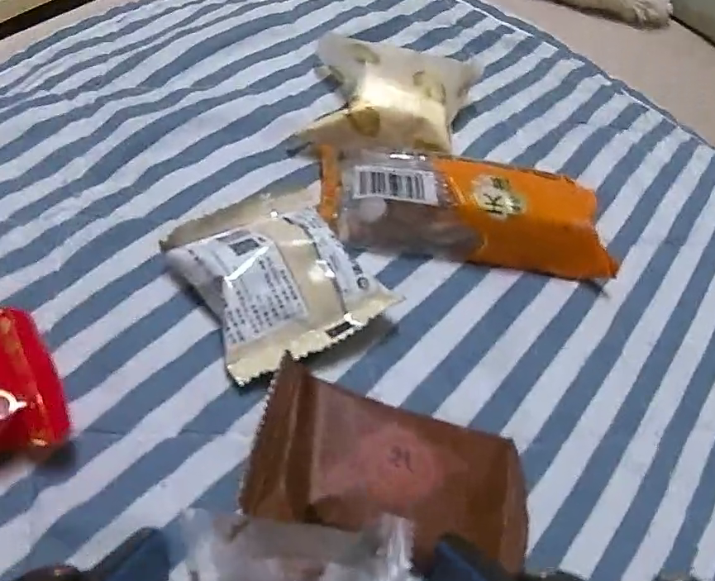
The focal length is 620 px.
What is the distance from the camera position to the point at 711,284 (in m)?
0.266

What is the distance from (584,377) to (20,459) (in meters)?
0.201

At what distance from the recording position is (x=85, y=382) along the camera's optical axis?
182 millimetres

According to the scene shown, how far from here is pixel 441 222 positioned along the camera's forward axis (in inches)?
9.61

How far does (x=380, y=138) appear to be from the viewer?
0.270 metres

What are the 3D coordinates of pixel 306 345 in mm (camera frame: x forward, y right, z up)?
(201, -17, -18)

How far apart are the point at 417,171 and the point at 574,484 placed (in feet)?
0.439

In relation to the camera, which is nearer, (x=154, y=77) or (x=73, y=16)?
(x=154, y=77)

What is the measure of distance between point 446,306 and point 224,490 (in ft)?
0.372

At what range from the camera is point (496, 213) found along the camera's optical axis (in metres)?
0.242

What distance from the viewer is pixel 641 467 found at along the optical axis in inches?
7.89

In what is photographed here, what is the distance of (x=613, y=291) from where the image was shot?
25.7cm

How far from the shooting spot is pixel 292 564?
12.0cm

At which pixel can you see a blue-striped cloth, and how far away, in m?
(672, 418), 0.216 m

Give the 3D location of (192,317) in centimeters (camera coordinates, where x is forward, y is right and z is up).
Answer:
(20.9, -5.8, -0.9)

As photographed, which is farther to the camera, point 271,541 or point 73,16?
point 73,16

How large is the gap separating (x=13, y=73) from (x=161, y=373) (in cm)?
22.8

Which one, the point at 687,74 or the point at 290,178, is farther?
the point at 687,74
